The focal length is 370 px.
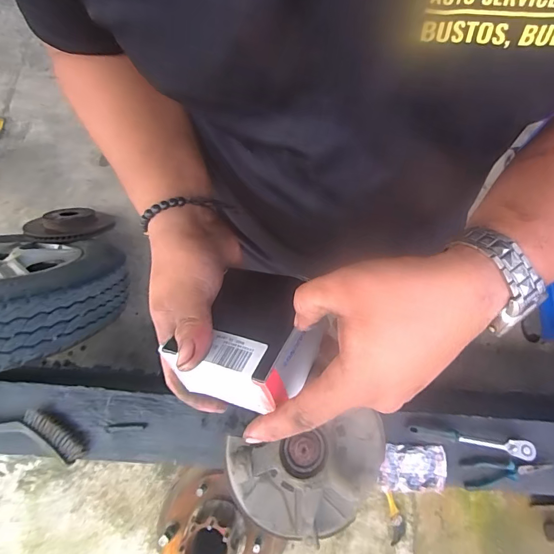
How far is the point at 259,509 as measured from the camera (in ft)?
2.474

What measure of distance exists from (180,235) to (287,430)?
0.156 metres

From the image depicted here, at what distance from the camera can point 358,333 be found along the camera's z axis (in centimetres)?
20.6

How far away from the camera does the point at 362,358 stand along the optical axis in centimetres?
20.5

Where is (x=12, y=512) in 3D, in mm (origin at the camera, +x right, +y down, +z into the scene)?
(-805, 706, 1409)

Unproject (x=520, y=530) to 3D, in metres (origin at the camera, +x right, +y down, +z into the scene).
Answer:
(0.755, 0.757, 1.189)

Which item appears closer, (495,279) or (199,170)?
(495,279)

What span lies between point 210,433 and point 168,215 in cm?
68.8

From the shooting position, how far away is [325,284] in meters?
0.219

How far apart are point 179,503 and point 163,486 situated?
0.742 feet

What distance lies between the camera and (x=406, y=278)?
0.662 feet

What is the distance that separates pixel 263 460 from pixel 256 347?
537 mm

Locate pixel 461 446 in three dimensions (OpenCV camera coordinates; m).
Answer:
(0.391, 0.342, 0.795)

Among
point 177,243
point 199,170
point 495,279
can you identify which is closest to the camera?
point 495,279

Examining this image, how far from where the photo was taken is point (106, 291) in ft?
3.545

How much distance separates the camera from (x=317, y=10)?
15.5cm

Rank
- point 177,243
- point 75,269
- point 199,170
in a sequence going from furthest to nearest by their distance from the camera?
point 75,269
point 199,170
point 177,243

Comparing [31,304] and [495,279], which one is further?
[31,304]

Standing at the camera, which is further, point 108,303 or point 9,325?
point 108,303

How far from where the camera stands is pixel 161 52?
0.198 metres

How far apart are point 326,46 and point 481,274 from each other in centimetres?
14.7

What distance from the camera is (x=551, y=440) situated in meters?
0.784

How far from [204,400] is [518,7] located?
1.015 feet
